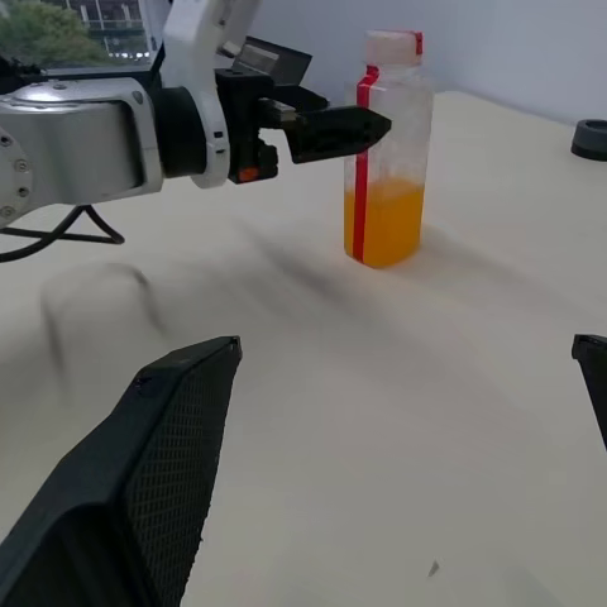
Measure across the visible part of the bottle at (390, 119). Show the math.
True size ≈ 16.5 cm
Opposite edges: (376, 267), (399, 32)
Size in the image = √((399 − 376)² + (267 − 32)²) = 236 px
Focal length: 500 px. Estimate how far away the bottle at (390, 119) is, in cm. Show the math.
Depth = focal length × true size / size in the image = 500 × 16.5 / 236 = 35.0 cm
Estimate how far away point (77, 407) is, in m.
0.269
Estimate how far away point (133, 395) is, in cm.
7.2
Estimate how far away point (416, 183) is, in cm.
37.2
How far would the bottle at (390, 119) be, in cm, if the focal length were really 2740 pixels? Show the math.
Depth = focal length × true size / size in the image = 2740 × 16.5 / 236 = 191.6 cm
